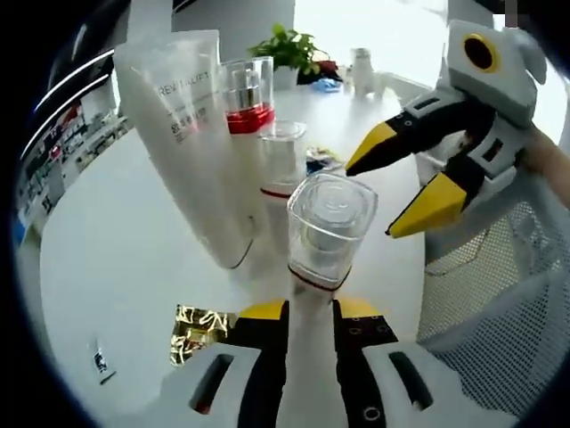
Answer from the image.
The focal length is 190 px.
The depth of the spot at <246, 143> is 10 cm.
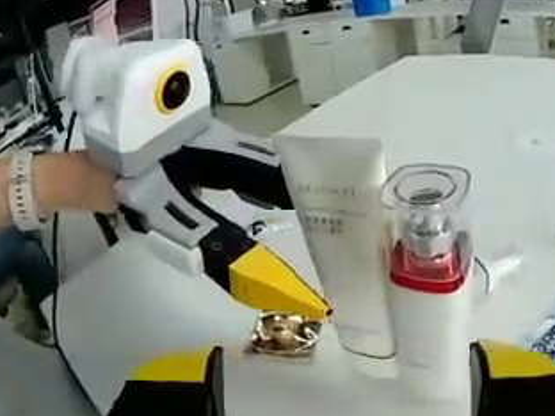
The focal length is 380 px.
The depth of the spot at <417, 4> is 269 cm.
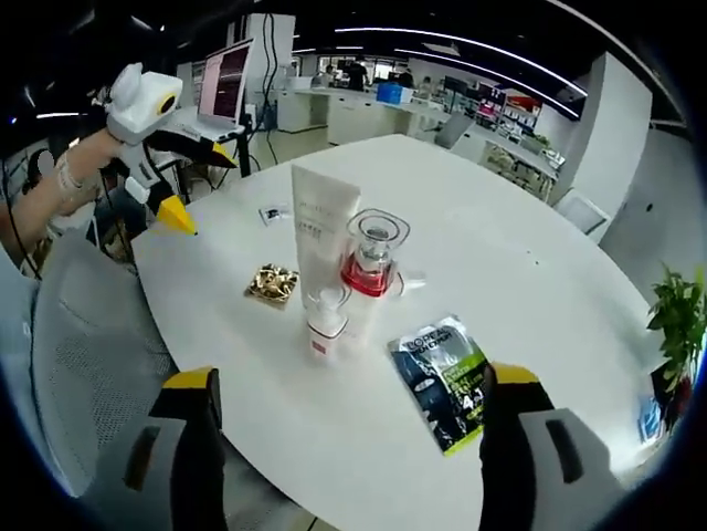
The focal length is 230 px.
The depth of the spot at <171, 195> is 17 cm.
